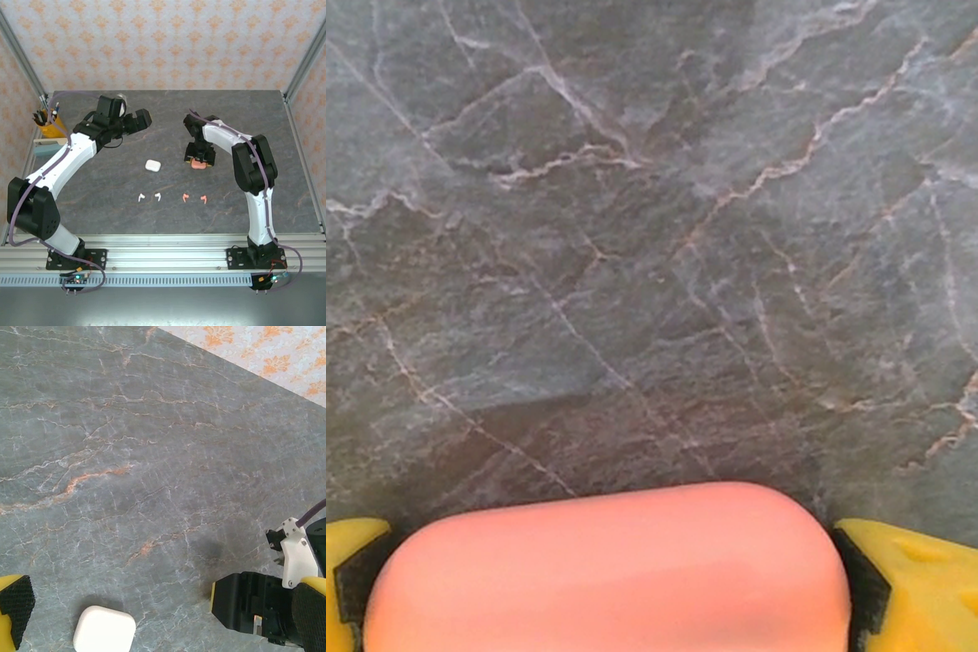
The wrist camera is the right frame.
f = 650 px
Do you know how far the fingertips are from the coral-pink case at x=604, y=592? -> That's about 21 millimetres.
